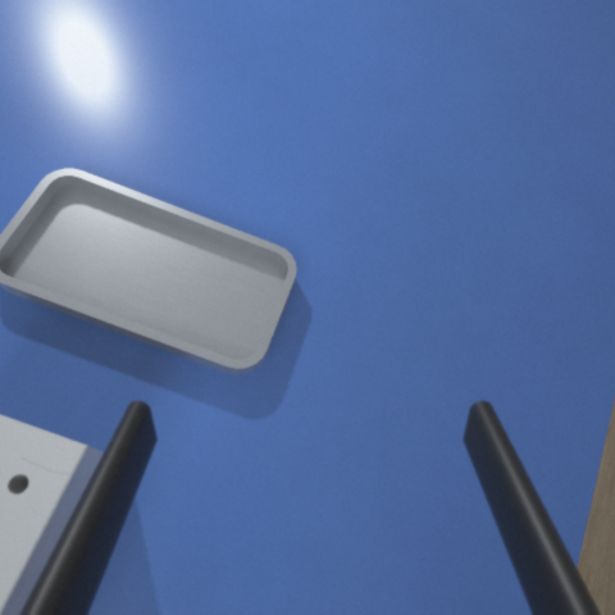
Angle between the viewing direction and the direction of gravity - 25°
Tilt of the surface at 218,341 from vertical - 90°
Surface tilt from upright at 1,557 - 90°
